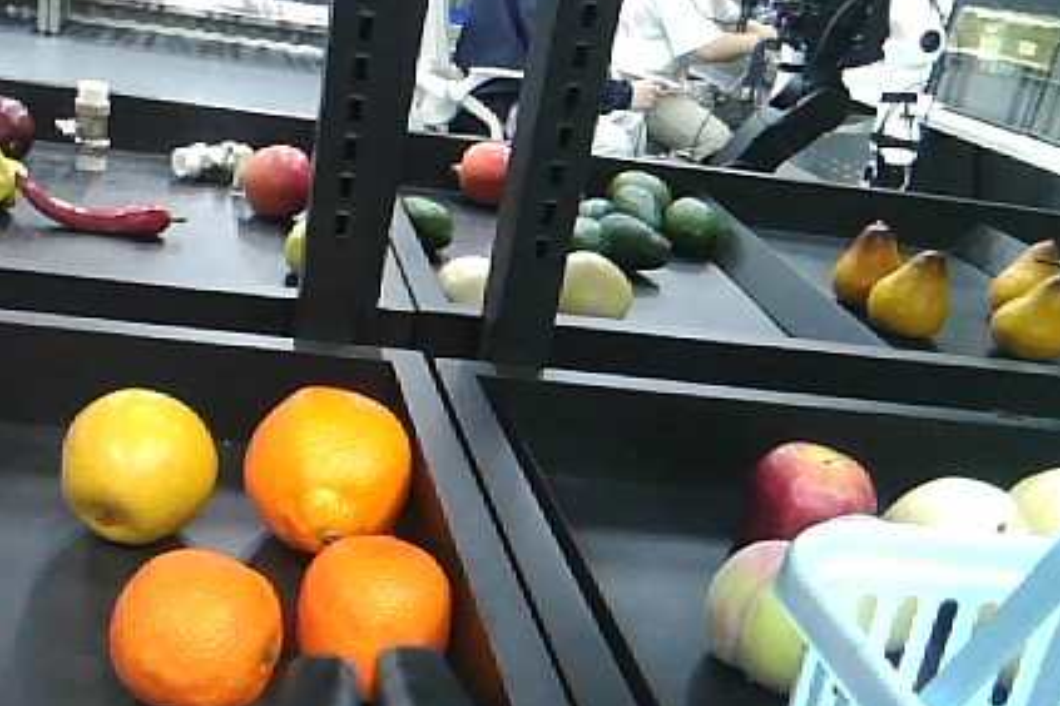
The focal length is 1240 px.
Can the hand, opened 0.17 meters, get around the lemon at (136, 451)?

yes

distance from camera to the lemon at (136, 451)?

about 64.1 centimeters

